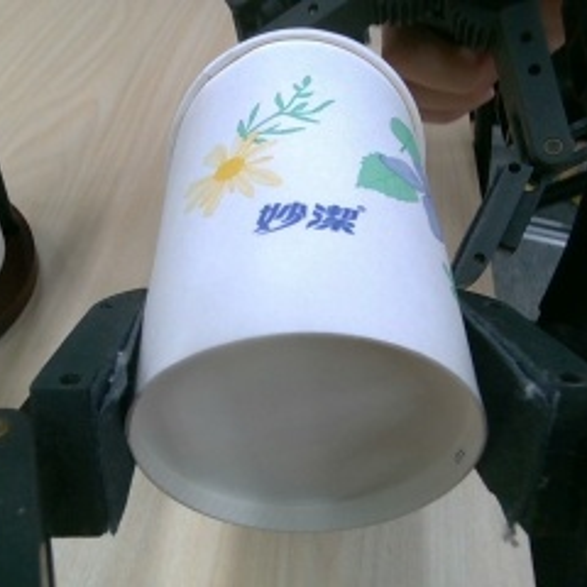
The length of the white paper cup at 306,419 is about 8.8 centimetres.
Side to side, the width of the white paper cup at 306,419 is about 4.7 centimetres.
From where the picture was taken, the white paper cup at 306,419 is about 7.7 centimetres away.
